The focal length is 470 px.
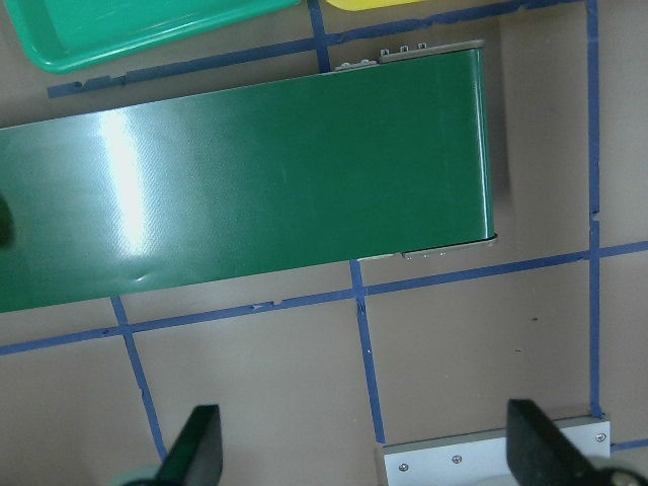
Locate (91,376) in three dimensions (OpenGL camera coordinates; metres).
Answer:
(-0.252, -0.143, -0.505)

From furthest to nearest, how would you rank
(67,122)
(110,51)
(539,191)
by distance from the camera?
(539,191), (110,51), (67,122)

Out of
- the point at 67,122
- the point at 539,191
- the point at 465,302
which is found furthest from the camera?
the point at 465,302

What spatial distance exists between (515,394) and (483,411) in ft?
0.131

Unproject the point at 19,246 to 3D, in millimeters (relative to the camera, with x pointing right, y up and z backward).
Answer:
(-253, -3, -388)

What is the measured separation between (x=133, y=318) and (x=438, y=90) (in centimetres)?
36.8

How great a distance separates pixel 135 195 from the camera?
1.236 ft

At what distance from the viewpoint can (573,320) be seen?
48.7 centimetres

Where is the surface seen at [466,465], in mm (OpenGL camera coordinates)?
(157, -249, -527)

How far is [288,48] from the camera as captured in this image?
412 mm

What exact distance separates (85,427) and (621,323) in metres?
0.590

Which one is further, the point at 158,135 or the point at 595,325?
the point at 595,325

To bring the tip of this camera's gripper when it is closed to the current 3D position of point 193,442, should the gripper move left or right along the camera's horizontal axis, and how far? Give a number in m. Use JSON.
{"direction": "left", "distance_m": 0.046}

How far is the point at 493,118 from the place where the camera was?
42.9cm

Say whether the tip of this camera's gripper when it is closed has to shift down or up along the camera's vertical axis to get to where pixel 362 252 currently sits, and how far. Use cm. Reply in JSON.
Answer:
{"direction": "up", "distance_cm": 5.0}

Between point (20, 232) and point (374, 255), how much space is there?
0.291 m

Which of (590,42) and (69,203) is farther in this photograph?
(590,42)

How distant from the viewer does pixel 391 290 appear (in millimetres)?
477

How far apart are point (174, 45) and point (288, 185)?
16.8 centimetres

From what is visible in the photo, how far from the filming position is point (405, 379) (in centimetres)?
50.7

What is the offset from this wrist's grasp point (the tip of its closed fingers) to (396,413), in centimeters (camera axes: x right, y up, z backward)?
(6.6, -13.0, -35.9)

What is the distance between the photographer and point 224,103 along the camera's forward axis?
0.357 meters

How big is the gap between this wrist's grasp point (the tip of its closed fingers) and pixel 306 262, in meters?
0.235

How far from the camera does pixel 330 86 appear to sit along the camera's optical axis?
353 millimetres

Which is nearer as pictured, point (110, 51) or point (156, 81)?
point (110, 51)

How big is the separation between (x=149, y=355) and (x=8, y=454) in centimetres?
21.8

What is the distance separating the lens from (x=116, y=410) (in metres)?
0.517
